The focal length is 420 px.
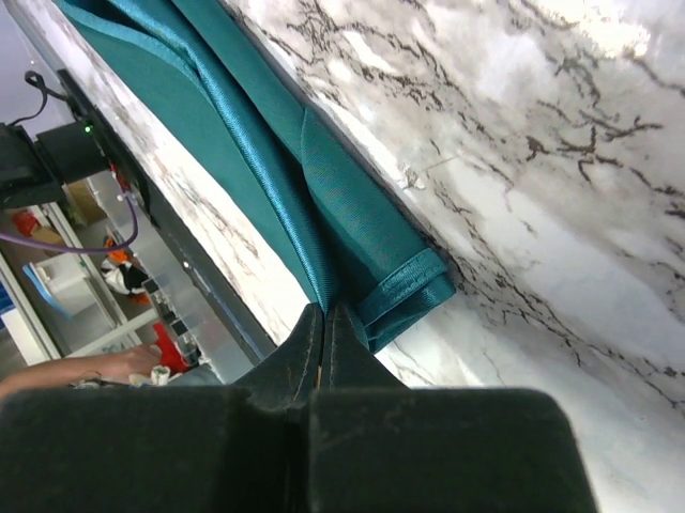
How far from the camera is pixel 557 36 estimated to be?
0.080m

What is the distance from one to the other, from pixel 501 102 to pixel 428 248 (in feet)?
0.171

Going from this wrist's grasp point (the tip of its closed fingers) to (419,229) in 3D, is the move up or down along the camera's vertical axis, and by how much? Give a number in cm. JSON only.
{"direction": "up", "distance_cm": 3.0}

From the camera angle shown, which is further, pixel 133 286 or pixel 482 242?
pixel 133 286

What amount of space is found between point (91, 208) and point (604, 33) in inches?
108.74

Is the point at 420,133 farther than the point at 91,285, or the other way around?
the point at 91,285

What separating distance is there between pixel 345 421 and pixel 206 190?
11.67 inches

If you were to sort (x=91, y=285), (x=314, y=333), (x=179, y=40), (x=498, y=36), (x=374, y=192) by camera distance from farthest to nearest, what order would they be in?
(x=91, y=285), (x=179, y=40), (x=374, y=192), (x=314, y=333), (x=498, y=36)

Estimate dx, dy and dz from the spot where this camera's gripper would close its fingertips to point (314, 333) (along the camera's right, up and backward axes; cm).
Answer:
(-0.2, 0.0, 3.7)

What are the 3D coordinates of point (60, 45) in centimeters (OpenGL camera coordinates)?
(-31.3, 23.4, -45.6)

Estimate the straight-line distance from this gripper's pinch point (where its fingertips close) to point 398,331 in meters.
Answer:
0.030

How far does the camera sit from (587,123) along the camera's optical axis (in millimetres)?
84

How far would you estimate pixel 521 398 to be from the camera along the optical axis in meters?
0.034

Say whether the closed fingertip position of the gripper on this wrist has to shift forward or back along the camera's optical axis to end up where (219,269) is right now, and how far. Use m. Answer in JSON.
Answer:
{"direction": "forward", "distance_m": 0.251}

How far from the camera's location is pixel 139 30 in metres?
0.182

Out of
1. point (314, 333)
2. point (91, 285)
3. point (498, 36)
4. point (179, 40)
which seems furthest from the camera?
point (91, 285)

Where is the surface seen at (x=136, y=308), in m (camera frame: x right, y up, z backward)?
(-1.091, -0.259, -2.181)

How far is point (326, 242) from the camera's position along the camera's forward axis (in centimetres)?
14.9

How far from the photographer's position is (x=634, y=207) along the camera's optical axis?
0.085m

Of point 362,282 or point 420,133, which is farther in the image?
point 362,282

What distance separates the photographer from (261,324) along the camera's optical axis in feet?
1.261

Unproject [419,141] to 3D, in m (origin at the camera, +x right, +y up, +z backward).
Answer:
(0.021, 0.034, -0.121)

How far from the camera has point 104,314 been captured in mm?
2068

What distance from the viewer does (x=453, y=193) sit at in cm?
12.1

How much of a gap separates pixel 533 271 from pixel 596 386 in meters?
0.038

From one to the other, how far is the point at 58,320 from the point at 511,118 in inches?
98.18

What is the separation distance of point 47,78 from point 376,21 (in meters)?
0.702
